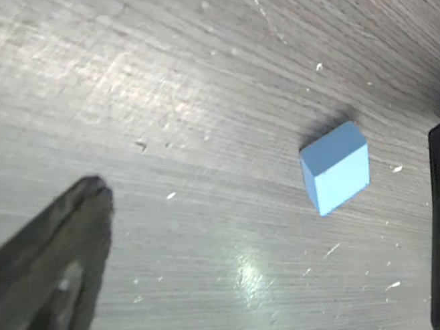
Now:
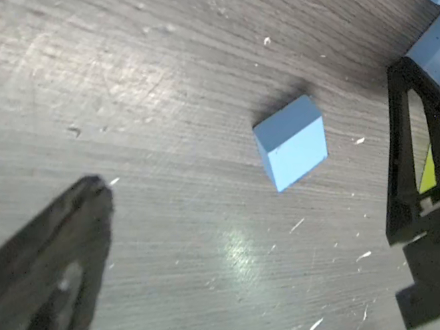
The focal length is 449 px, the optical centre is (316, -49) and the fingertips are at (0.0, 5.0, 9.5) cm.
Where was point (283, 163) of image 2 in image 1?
[328, 189]
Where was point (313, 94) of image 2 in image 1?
[357, 121]
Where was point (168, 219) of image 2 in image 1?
[215, 236]
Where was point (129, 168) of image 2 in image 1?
[185, 184]
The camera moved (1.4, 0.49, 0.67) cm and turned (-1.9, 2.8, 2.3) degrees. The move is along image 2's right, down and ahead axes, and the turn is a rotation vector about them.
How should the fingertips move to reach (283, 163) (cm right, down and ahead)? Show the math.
In image 1: (328, 189)
Lens distortion: small
With the camera's turn undone = (328, 189) rotated by (1.9, -2.8, -2.3) degrees = (315, 170)
Shift in x = 315 - 283 = 32 px
Pixels from centre = 315 - 316 = -1 px
Depth = (focal length × move right - pixels from centre × move ahead) / shift = (449 × 1.4 - (-1) × 0.67) / 32 = (628.6 - (-0.67)) / 32 = 629.27 / 32 = 19.7 cm
Right of the camera ≈ -1.4 cm
Down from the camera ≈ 8.7 cm
Offset = (right, down, depth) - fingertips = (-1.4, 8.7, 19.7) - (0.0, 5.0, 9.5) = (-1.4, 3.7, 10.2) cm
Between the fingers? no
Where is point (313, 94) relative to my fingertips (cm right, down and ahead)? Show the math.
In image 1: (357, 121)
Lens distortion: small
With the camera's turn undone = (357, 121) rotated by (1.9, -2.8, -2.3) degrees = (341, 102)
Shift in x = 341 - 313 = 28 px
Pixels from centre = 341 - 316 = 25 px
Depth = (focal length × move right - pixels from centre × move ahead) / shift = (449 × 1.4 - 25 × 0.67) / 28 = (628.6 - 16.75) / 28 = 611.85 / 28 = 21.9 cm
Right of the camera ≈ -0.1 cm
Down from the camera ≈ 6.6 cm
Offset = (right, down, depth) - fingertips = (-0.1, 6.6, 21.9) - (0.0, 5.0, 9.5) = (-0.1, 1.6, 12.4) cm
Between the fingers? no
